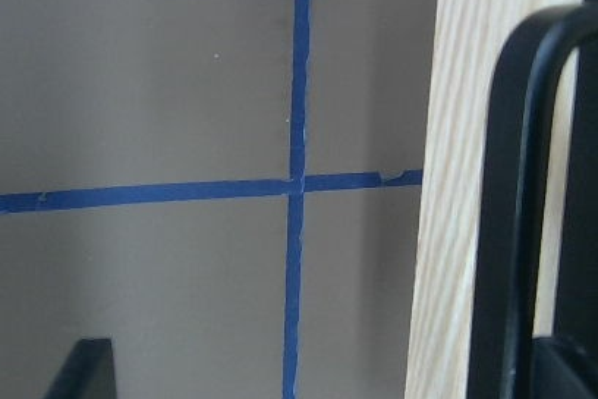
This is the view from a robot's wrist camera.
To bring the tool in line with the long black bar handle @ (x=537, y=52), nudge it right.
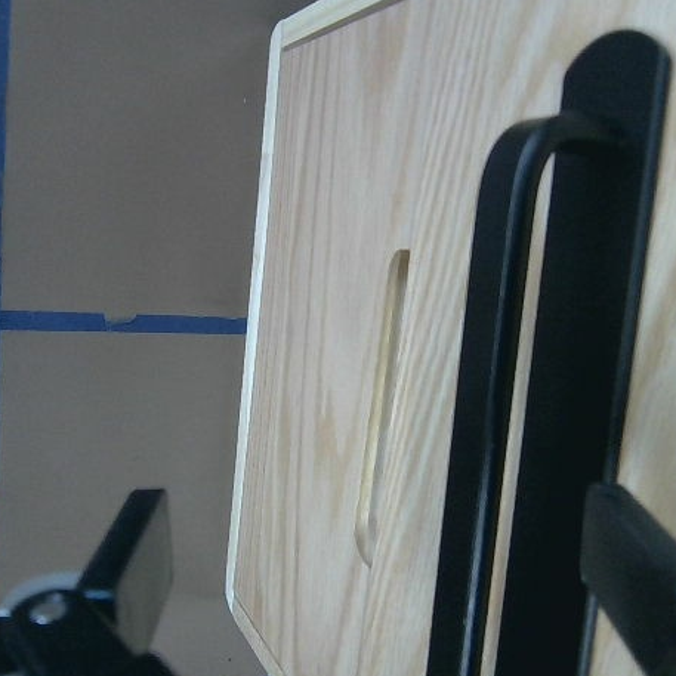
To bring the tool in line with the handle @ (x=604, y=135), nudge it right.
